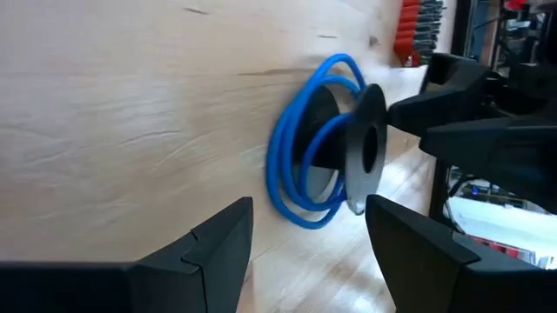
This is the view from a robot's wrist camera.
How far left or right should I steer the arm to line up with the small black spool at (360,156), in inches? Use a full sentence.
Compared with the fingertips, the small black spool at (360,156) sits off to the side by 1.3 in to the right.
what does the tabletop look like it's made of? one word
Wood
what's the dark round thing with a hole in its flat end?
a spool
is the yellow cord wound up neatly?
The cord is blue, and it's loosely looped
